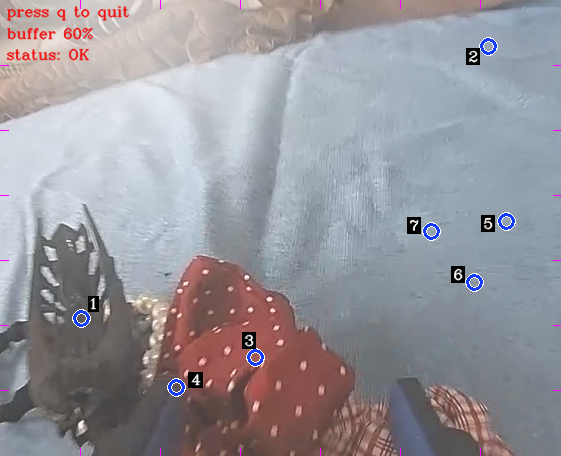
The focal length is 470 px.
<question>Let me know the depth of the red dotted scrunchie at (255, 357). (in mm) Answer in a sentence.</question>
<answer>The image puts the red dotted scrunchie at (255, 357) at a depth of 115 millimeters.</answer>
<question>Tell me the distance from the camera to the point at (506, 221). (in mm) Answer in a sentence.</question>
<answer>In this image, the depth of the point at (506, 221) is roughly 192 millimeters.</answer>
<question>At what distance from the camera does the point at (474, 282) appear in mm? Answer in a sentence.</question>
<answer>From where the picture was taken, the point at (474, 282) is about 176 millimeters away.</answer>
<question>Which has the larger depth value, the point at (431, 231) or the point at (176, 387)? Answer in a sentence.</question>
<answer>From the camera's viewpoint, the farther of the point at (431, 231) and the point at (176, 387) is the point at (431, 231).</answer>
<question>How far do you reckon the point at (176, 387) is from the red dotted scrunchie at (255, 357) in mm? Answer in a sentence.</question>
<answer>As the crow flies, the point at (176, 387) to the red dotted scrunchie at (255, 357) is 22 millimeters.</answer>
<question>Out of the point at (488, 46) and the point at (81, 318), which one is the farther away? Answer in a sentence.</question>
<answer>Comparing how far the point at (488, 46) and the point at (81, 318) are from the camera, the farther is the point at (488, 46).</answer>
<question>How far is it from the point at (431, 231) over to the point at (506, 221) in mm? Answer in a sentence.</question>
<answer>The point at (431, 231) and the point at (506, 221) are 35 millimeters apart.</answer>
